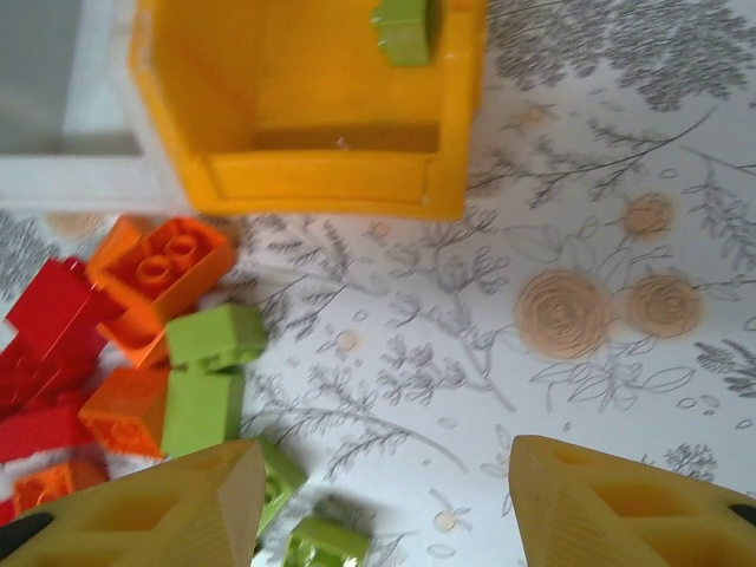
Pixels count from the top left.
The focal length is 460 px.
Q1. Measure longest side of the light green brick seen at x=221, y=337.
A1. ~42 mm.

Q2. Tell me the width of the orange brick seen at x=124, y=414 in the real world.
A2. ~35 mm.

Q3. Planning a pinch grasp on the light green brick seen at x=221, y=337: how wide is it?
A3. ~26 mm.

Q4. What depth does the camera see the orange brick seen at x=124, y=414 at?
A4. ~200 mm.

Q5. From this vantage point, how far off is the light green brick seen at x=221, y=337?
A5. ~194 mm.

